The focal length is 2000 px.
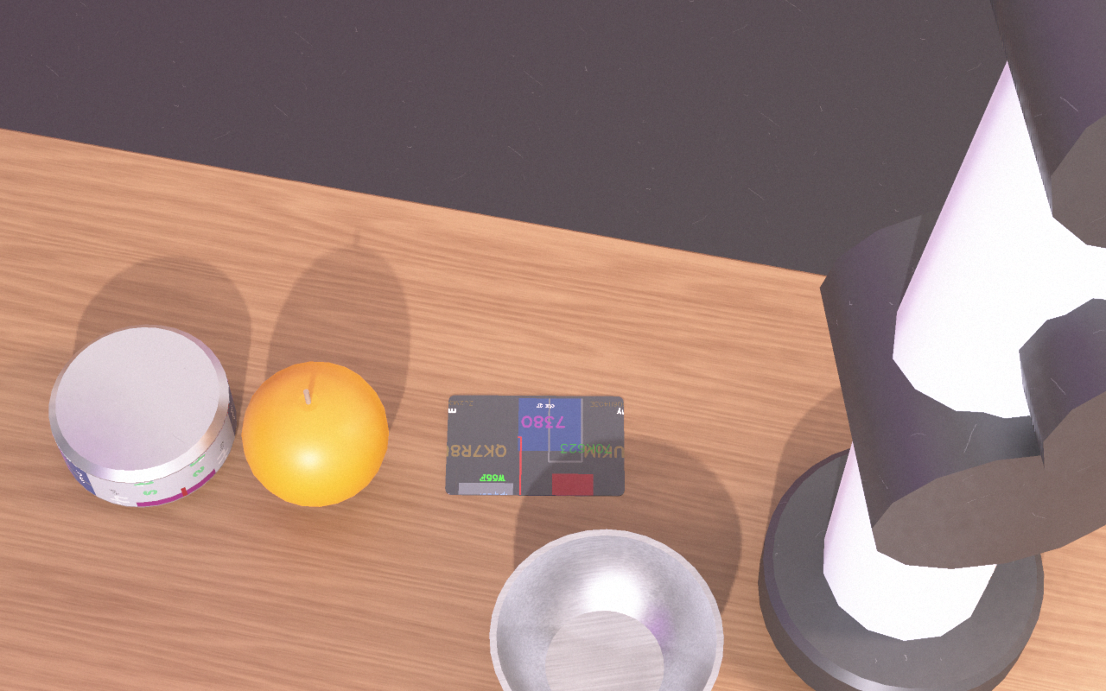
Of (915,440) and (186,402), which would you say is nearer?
(915,440)

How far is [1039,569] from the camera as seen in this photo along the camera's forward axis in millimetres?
900

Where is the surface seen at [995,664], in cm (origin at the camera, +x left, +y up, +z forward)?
(-19.4, -14.0, 87.6)

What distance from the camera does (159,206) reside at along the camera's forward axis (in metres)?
1.038

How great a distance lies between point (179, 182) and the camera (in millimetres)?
1045

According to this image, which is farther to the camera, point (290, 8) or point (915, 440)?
point (290, 8)

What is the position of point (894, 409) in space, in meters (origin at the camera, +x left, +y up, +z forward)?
(-0.124, -0.023, 0.722)

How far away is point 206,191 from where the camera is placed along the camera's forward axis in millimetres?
1042

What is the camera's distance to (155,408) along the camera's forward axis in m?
0.939

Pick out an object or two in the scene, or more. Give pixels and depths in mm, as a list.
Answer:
- can (143, 415): 937 mm

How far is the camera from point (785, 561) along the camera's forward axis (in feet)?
2.953

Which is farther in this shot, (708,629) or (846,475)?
(708,629)

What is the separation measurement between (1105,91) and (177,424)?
1.755 feet

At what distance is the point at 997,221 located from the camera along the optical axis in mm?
623

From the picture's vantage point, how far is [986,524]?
0.739m

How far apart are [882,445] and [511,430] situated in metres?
0.285

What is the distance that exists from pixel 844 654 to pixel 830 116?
1072mm

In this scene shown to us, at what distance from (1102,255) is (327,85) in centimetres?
136.4
